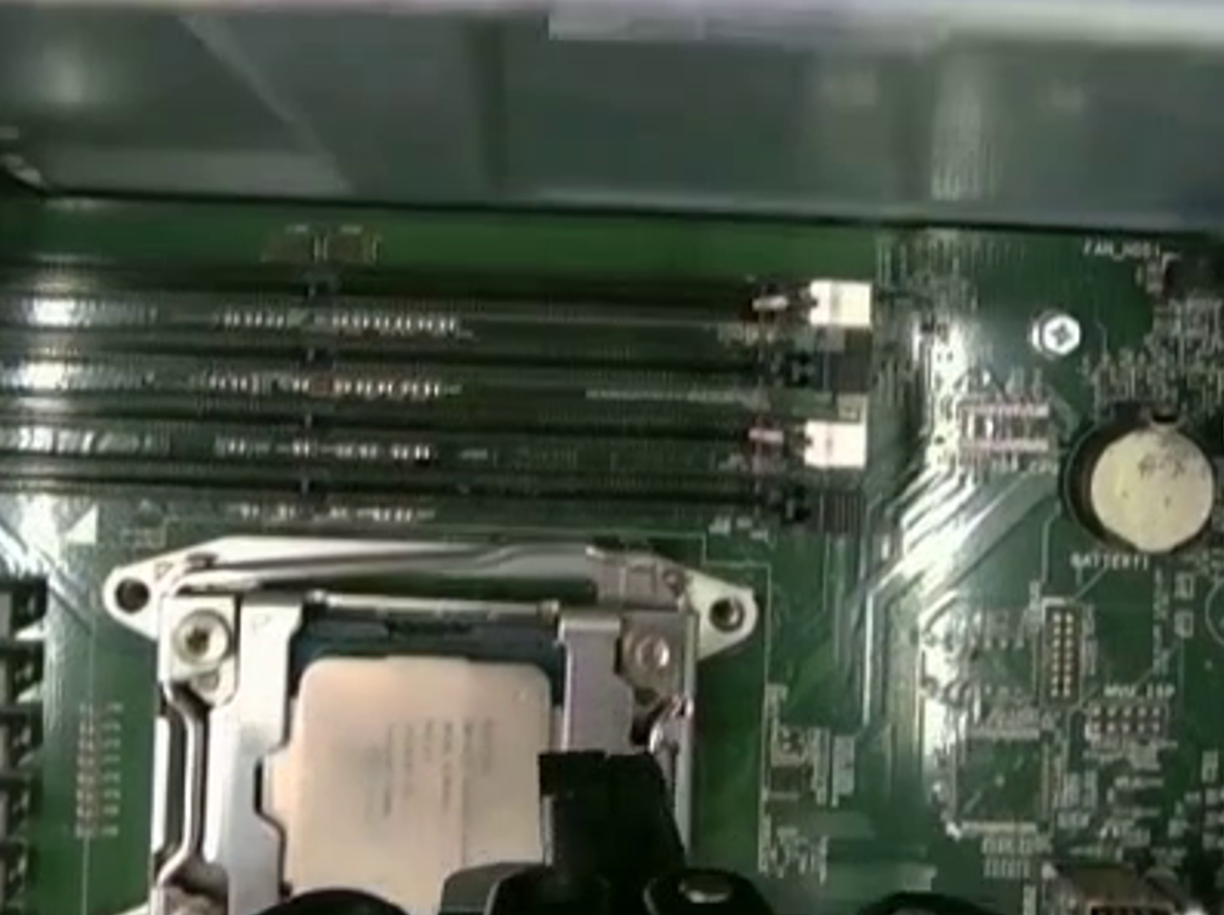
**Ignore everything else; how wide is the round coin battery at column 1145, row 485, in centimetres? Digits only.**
2.3

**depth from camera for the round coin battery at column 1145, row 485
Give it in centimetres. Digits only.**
19.2

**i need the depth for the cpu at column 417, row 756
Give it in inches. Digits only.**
7.3

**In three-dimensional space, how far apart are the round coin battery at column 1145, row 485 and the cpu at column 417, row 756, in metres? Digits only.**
0.121

